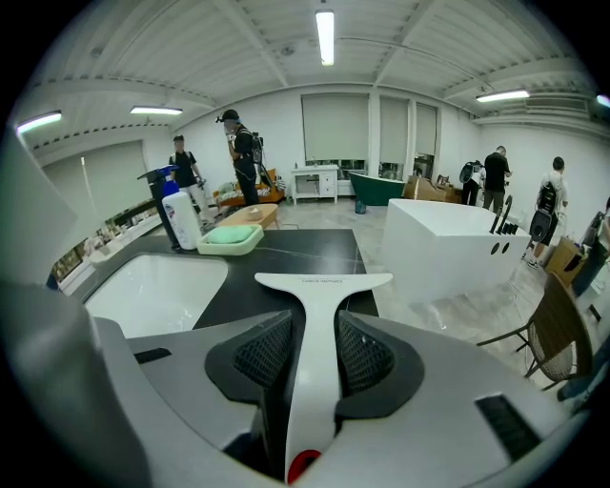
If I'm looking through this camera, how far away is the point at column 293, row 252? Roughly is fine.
0.2 meters.
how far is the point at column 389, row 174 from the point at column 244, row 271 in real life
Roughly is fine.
4.1 meters.
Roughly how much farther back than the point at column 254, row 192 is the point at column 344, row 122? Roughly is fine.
0.9 meters.
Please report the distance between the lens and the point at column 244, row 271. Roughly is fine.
0.2 meters.
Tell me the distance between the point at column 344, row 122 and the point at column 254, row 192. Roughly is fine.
2.7 meters.
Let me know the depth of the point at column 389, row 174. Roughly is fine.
3.3 meters.
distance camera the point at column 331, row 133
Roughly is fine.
2.9 meters.
